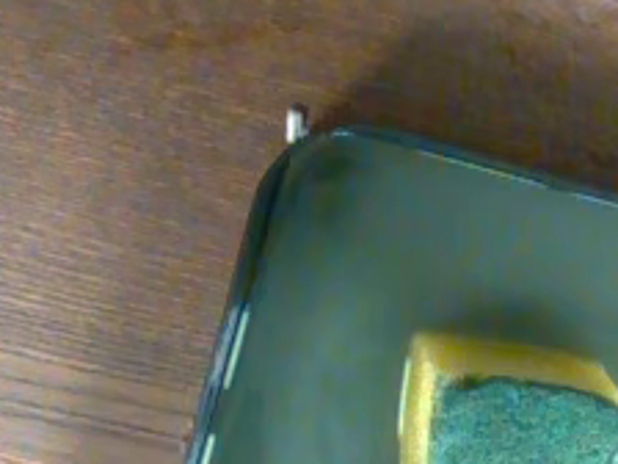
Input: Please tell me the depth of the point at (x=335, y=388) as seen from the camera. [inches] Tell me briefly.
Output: 10.8 inches or so.
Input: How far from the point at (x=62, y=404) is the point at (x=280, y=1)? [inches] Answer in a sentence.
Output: It's about 5.4 inches.
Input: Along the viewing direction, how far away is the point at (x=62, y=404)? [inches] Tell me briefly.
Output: Approximately 10.8 inches.
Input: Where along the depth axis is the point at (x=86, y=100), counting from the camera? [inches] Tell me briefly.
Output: 9.8 inches, roughly.
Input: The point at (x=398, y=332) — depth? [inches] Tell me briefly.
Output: About 10.7 inches from the camera.
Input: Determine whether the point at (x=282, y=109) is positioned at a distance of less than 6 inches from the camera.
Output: No.
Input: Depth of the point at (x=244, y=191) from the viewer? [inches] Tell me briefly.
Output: 10.2 inches, roughly.
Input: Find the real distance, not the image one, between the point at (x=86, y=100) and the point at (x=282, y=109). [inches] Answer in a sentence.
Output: I'd say 2.2 inches.
